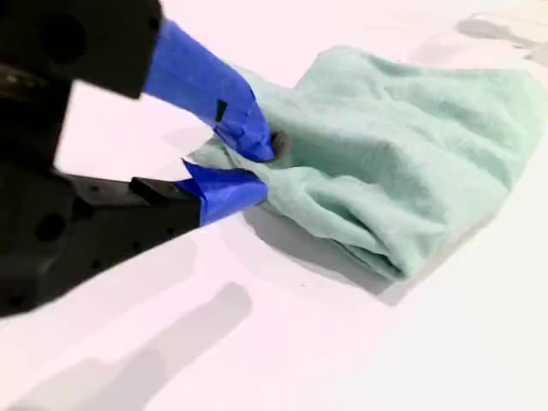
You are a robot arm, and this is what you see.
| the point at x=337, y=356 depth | 0.107 metres |
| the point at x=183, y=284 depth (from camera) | 0.126 metres |
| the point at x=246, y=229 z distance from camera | 0.145 metres |
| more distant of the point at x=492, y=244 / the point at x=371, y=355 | the point at x=492, y=244 |
